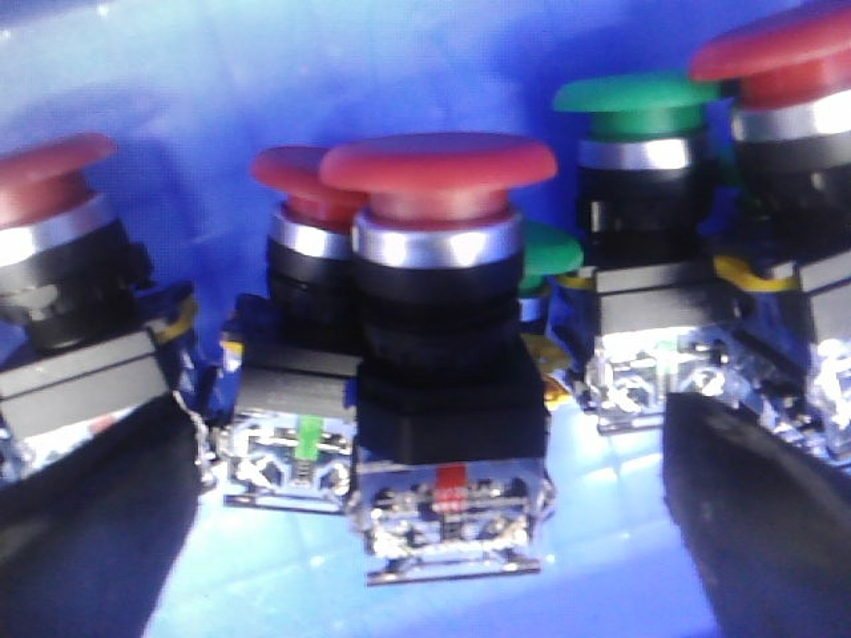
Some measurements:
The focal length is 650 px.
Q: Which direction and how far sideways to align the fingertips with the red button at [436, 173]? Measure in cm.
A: right by 0.2
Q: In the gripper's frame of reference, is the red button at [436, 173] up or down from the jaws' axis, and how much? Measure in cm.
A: up by 5.4
